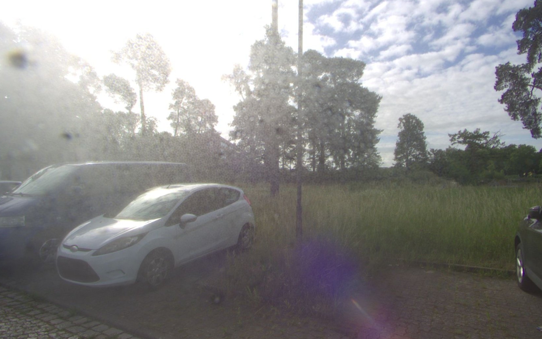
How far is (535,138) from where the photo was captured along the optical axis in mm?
37527

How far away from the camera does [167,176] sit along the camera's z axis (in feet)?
27.0

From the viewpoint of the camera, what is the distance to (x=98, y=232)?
15.0ft

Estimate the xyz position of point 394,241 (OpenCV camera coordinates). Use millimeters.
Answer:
(2528, 1429, 6608)

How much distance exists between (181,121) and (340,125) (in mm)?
35208

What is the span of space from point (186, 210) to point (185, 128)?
61830 millimetres

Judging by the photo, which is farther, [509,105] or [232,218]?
[509,105]

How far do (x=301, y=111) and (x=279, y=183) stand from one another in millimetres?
12586

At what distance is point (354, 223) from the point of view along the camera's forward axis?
5.64m

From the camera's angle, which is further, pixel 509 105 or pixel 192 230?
pixel 509 105

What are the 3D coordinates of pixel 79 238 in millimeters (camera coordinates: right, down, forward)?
(-2714, 935, 4475)

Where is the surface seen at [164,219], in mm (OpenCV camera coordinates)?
(-1646, 741, 4917)

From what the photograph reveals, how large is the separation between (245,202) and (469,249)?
450cm

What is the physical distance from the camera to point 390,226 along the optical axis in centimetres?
699

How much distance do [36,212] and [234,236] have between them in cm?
352

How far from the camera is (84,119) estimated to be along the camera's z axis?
63846 mm

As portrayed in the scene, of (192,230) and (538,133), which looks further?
(538,133)

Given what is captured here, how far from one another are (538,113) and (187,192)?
45745 mm

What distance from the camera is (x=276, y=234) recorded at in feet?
17.0

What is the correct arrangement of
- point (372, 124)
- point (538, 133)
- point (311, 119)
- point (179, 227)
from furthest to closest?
1. point (311, 119)
2. point (372, 124)
3. point (538, 133)
4. point (179, 227)

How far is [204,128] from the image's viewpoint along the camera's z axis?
63691 millimetres

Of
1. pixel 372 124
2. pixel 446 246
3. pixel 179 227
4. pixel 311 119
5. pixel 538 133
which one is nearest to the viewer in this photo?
pixel 179 227

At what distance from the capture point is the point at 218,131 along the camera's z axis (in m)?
63.0
